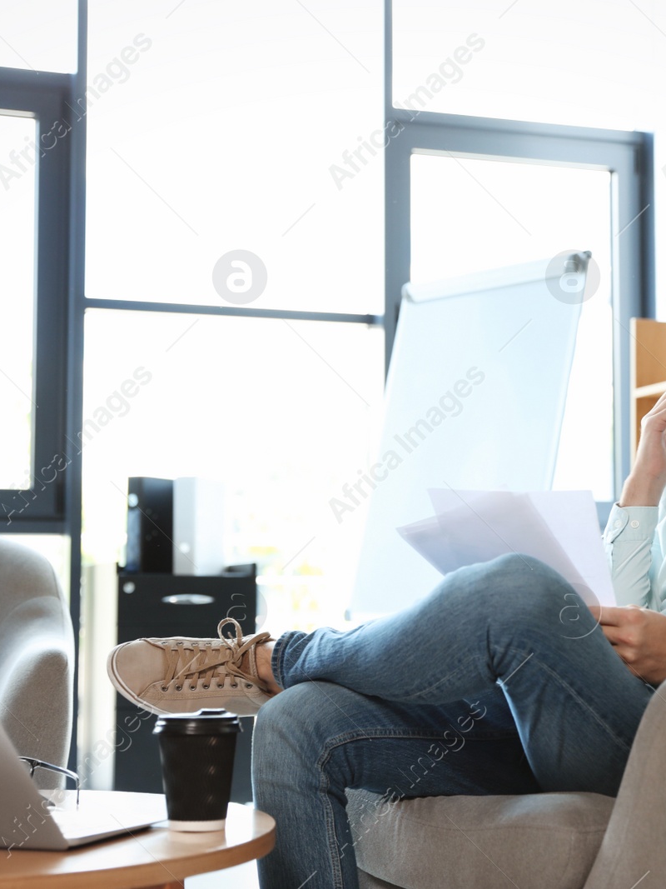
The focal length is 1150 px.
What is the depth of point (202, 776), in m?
1.150
